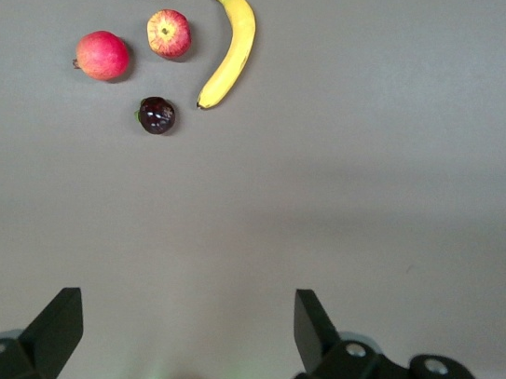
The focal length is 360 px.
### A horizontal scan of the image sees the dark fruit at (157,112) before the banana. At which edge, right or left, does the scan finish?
right

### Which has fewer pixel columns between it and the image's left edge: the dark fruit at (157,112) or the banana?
the dark fruit

